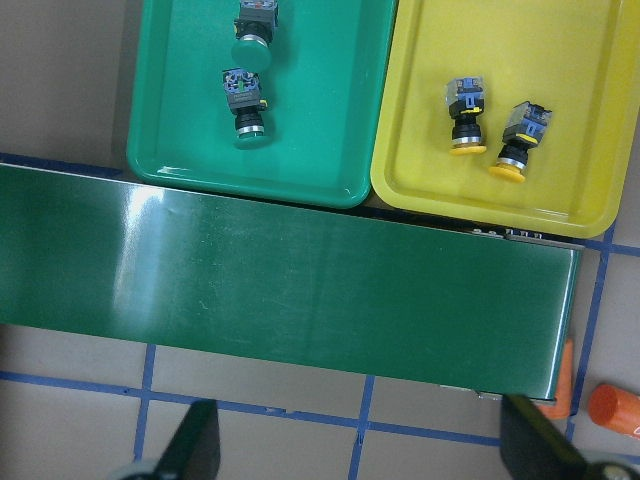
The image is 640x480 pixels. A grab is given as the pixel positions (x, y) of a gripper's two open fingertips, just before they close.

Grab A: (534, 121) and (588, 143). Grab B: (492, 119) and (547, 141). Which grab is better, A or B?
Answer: B

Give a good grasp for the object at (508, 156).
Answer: [[492, 134], [536, 152]]

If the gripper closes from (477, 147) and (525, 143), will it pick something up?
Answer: No

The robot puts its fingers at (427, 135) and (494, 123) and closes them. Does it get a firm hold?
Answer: Yes

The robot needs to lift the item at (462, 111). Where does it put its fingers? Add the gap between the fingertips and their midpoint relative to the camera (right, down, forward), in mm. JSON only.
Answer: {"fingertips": [[436, 120], [485, 117]], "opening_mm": 52, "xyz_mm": [148, -128, 495]}

